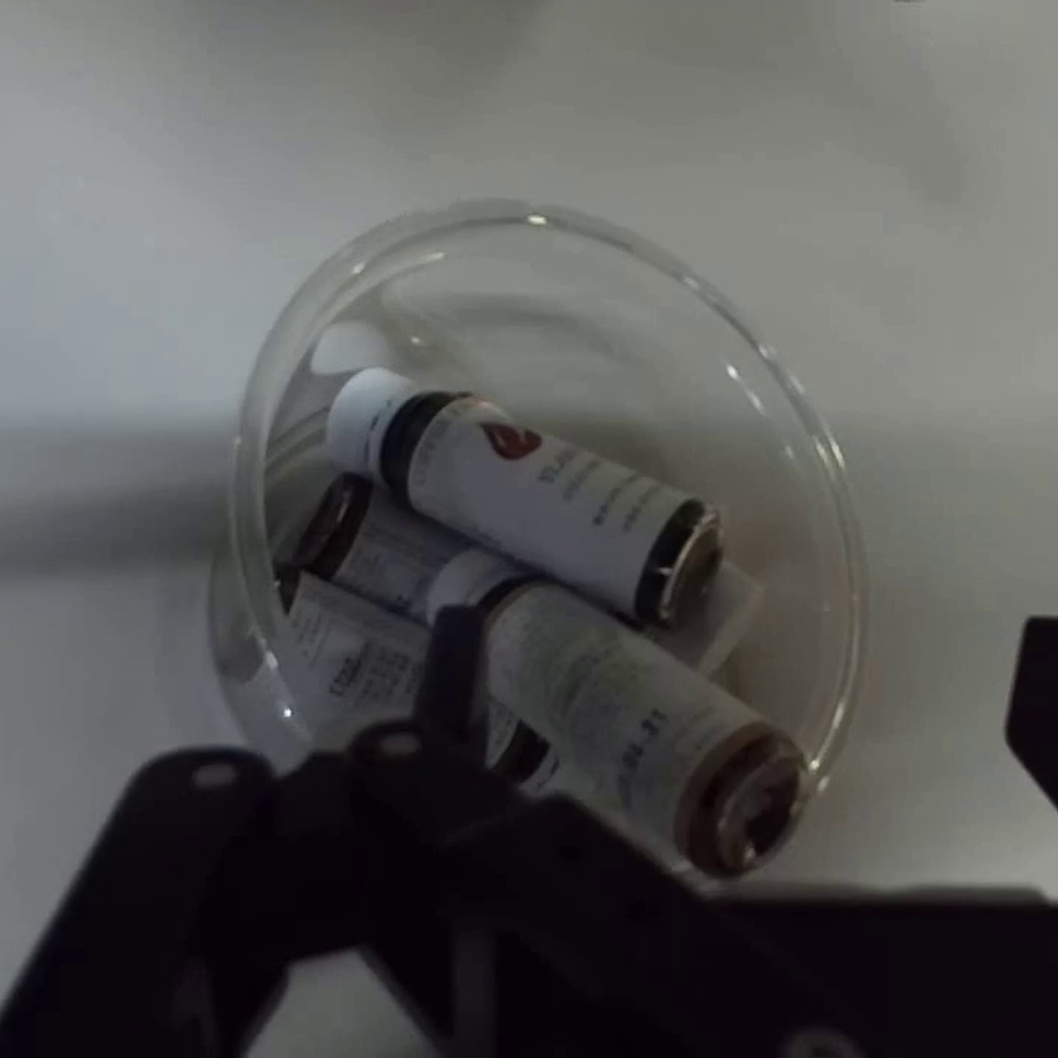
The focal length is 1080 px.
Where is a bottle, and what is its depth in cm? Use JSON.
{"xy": [563, 509], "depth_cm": 19.1}
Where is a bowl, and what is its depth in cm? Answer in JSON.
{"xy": [531, 306], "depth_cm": 28.0}
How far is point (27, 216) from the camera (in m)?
0.22
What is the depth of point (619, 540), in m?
0.19
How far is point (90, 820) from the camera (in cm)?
19.4
